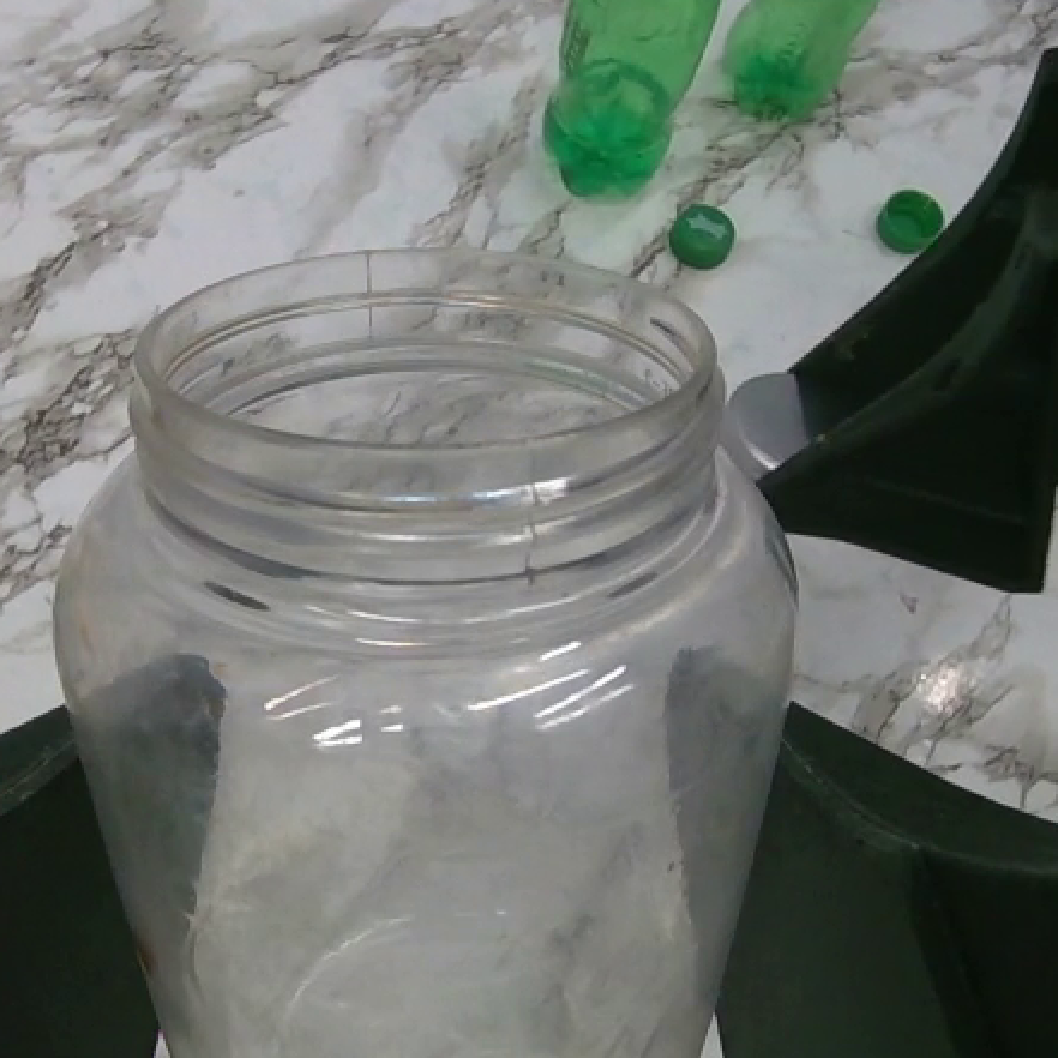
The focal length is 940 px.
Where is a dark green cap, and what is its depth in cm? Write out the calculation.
Location: (704, 236)
Edge pixels: (674, 223), (730, 251)
Size in pixels = sqrt((730 - 674)^2 + (251 - 223)^2) = 63 px
True size: about 3.0 cm
Depth = focal length * true size / size in pixels = 940 * 3.0 / 63 = 44.8 cm
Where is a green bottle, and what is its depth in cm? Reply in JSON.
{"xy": [639, 3], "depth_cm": 36.2}
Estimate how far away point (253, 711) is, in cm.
6.6
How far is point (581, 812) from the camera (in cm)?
6.7
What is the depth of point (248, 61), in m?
0.472
